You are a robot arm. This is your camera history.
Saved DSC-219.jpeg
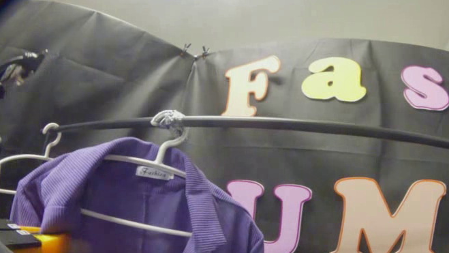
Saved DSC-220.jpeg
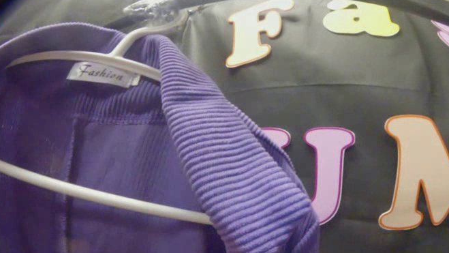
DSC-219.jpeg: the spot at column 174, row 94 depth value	106.0 cm
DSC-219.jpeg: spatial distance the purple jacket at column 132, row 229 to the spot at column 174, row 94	92.0 cm
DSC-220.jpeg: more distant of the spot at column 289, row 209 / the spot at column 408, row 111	the spot at column 408, row 111
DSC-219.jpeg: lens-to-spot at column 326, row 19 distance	91.3 cm
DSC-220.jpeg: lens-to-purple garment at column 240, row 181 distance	9.7 cm
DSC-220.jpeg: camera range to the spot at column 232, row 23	80.8 cm
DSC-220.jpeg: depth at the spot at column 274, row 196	9.5 cm
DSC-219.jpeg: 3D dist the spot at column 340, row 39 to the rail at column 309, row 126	84.0 cm
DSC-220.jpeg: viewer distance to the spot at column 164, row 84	12.1 cm
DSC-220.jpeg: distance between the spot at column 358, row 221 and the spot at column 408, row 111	32.7 cm
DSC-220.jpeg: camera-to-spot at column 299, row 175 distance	49.8 cm
